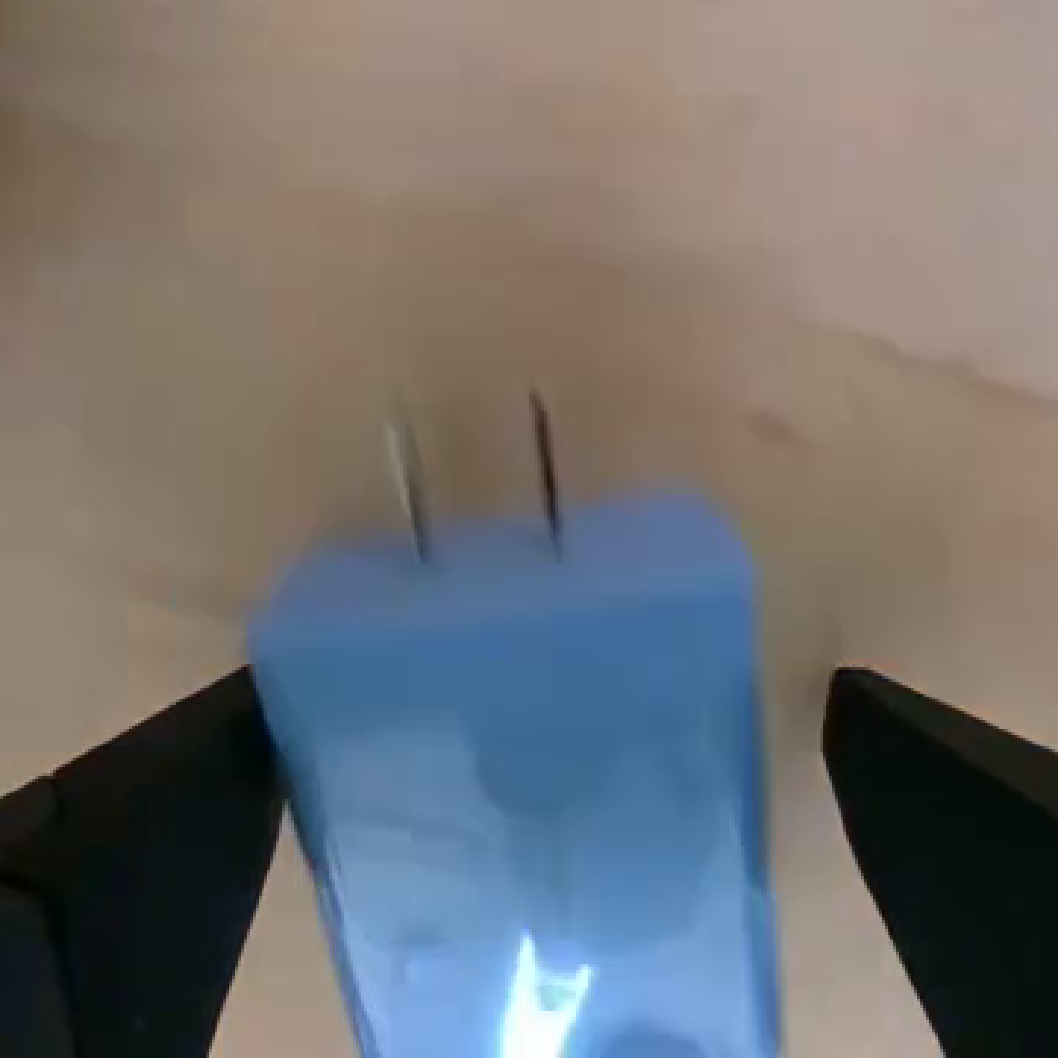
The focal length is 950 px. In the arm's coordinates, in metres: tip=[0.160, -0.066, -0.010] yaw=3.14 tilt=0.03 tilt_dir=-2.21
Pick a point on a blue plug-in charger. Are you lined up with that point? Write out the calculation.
Blue plug-in charger: at (518, 768)
Going straight down, the gripper lands at: (555, 704)
Offset right in the image: about -0.005 m
Offset up in the image: about 0.006 m (as if seen from straight overhead; perspective puts the point's pixel below the landing spot)
Image right, in the arm's axes = (cos(yaw), sin(yaw)) = (cos(3.14), sin(3.14)) = (-1.000, 0.002)
Image up, in the arm's axes = (-sin(yaw), cos(yaw)) = (-0.002, -1.000)
Move = offset right * image right + offset up * image up = -0.005 * (-1.000, 0.002) + 0.006 * (-0.002, -1.000) = (0.005, -0.006) m
Target = tip + move = (0.160, -0.066) + (0.005, -0.006) = (0.165, -0.072) m
Distance to move = sqrt(0.005^2 + (-0.006)^2) = 0.008 m
Lined up (within 0.02 m)? 0.008 < 0.02, so yes
